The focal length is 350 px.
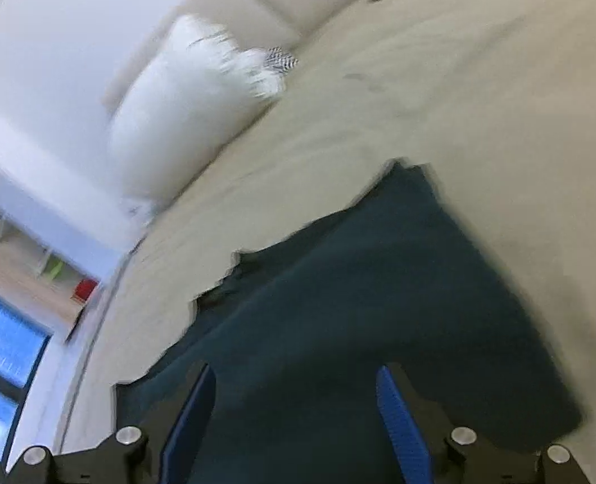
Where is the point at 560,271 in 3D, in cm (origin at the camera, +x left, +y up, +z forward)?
(-14.6, -1.2, 15.3)

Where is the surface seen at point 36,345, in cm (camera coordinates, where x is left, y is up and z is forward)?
(189.5, -68.7, 190.5)

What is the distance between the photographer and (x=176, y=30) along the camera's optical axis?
1.082 m

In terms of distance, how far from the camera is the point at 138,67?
1.572 meters

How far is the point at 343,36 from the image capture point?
1019mm

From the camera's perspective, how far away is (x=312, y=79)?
87.5 centimetres

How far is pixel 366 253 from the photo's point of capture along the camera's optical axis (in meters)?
0.243

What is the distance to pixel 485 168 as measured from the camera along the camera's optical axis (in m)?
0.243

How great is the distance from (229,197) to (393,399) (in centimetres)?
63.4

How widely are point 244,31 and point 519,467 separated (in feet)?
5.875

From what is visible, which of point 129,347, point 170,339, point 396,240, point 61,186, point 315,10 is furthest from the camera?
point 61,186

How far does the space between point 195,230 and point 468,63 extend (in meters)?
0.604

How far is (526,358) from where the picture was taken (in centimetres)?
13.3

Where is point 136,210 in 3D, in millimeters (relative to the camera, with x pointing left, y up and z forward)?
(911, 197, 1816)

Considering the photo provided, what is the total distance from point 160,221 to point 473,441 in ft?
4.125

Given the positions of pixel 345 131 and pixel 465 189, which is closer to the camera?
pixel 465 189

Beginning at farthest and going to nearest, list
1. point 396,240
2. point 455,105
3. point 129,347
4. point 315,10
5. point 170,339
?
point 315,10 → point 129,347 → point 170,339 → point 455,105 → point 396,240

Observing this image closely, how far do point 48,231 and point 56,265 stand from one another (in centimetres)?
41.5

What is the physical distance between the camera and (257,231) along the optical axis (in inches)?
18.75

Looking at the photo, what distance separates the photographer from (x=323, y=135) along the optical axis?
0.532m

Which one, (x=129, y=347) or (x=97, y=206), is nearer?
(x=129, y=347)

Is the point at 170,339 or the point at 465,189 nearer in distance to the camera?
the point at 465,189

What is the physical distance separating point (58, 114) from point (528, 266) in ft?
7.790
